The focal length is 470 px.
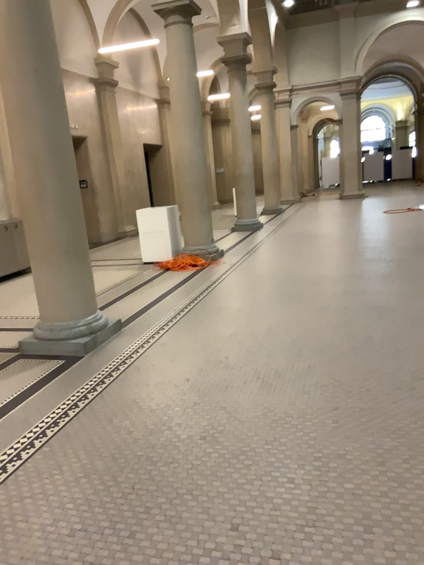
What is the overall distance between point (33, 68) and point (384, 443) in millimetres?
3866

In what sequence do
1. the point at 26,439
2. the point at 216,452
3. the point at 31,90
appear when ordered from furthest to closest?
the point at 31,90 → the point at 26,439 → the point at 216,452

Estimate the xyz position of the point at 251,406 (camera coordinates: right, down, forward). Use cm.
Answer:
(26, 84, 307)

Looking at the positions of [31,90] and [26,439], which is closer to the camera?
[26,439]

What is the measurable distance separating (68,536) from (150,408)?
1.15 metres

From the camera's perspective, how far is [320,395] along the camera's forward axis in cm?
311

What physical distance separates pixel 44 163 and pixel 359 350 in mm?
3099

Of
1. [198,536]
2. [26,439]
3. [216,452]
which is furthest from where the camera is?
[26,439]

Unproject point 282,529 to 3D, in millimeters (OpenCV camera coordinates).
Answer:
(303, 1071, 1992)

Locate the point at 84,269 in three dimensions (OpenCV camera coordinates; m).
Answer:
(-1.24, -0.07, 4.59)

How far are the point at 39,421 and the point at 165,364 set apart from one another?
1108 mm

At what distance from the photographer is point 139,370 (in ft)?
12.5

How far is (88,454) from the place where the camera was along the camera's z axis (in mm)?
2680

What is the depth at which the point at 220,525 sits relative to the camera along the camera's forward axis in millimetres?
2045

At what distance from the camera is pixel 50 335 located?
452 cm

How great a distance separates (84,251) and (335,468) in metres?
3.12

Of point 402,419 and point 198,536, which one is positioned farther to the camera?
point 402,419

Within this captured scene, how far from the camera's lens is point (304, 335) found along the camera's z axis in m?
4.21

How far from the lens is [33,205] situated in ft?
13.8

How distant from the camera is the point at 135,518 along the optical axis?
2.13 metres

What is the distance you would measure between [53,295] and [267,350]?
2.04 meters

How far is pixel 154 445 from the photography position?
2.71 m
